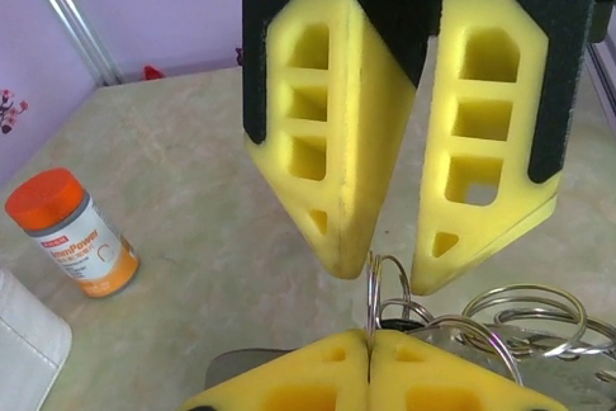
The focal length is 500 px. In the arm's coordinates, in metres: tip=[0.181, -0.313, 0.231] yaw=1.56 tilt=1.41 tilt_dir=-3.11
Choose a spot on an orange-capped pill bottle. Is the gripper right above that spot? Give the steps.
Orange-capped pill bottle: at (52, 207)
Where the gripper would land: below the picture
Error right in the picture ≈ -0.272 m
Error up in the picture ≈ 0.210 m
Picture right, in the arm's axes = (cos(yaw), sin(yaw)) = (cos(1.56), sin(1.56)) = (0.011, 1.000)
Picture up, in the arm's axes = (-sin(yaw), cos(yaw)) = (-1.000, 0.011)
Move = error right × picture right + error up × picture up = -0.272 × (0.011, 1.000) + 0.210 × (-1.000, 0.011) = (-0.213, -0.270) m
Goal = tip + move = (0.181, -0.313) + (-0.213, -0.270) = (-0.032, -0.583) m
Length of the move = √((-0.213)² + (-0.270)²) = 0.344 m
Lined up (within 0.02 m)? 0.344 ≥ 0.02, so no
